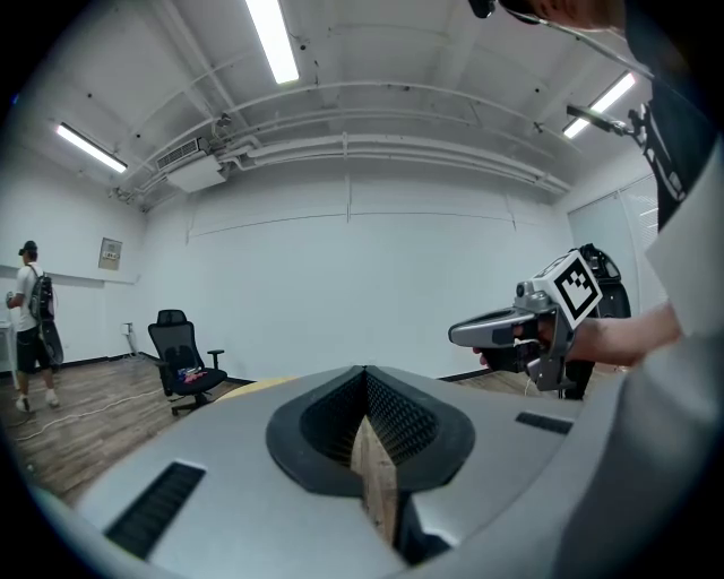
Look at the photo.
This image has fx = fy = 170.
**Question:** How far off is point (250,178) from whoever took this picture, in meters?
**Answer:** Its depth is about 2.03 m.

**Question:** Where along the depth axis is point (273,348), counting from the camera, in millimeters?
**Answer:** Roughly 1851 mm from the viewpoint.

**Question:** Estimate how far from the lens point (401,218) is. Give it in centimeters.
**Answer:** The depth is 201 cm.

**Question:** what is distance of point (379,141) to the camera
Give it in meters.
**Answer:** I'd say 1.48 m.

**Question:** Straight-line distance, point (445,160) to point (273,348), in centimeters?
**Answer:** It's about 313 cm.

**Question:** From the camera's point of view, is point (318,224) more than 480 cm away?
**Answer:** no

